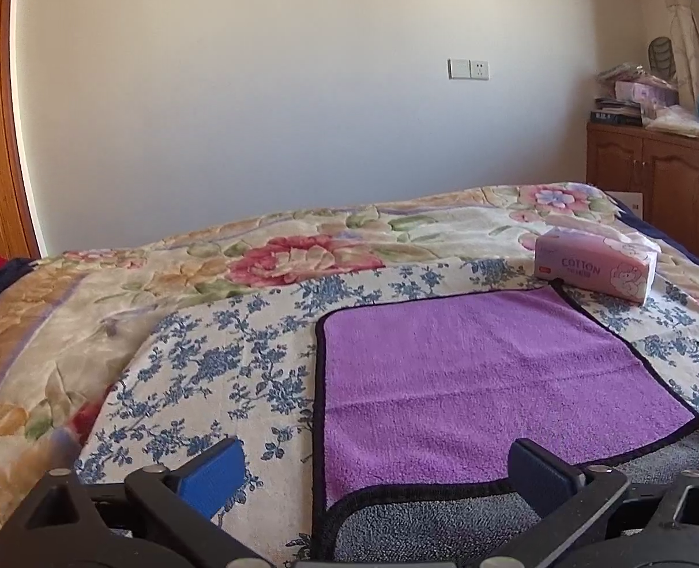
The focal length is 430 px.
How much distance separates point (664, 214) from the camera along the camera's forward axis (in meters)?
1.279

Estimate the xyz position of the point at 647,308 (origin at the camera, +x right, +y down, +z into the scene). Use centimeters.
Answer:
(35.8, 1.8, 42.8)

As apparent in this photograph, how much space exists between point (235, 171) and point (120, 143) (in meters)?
0.527

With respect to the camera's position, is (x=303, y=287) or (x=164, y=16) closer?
(x=303, y=287)

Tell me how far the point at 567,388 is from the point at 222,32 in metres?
1.711

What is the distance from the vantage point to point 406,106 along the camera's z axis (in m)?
1.628

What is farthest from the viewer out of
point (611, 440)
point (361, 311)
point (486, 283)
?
point (486, 283)

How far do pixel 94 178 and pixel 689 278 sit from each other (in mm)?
1996

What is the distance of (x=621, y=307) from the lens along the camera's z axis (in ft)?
1.436

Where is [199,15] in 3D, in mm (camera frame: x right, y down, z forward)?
(-604, -1088, 1390)

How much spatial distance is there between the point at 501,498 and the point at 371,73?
166.9 cm

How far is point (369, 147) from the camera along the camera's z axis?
5.512 feet

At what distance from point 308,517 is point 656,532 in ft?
0.680

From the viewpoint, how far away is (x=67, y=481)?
78 millimetres

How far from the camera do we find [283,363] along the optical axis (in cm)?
39.6

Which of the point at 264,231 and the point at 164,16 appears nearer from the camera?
the point at 264,231

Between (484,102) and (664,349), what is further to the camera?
(484,102)

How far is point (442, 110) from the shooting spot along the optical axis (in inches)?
64.70

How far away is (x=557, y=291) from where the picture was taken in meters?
0.469

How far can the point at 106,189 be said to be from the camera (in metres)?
1.602

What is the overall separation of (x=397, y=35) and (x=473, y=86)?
1.233ft

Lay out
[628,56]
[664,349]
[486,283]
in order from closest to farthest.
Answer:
[664,349] < [486,283] < [628,56]

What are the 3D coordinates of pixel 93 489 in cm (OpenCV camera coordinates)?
(-6.4, 4.7, 8.2)
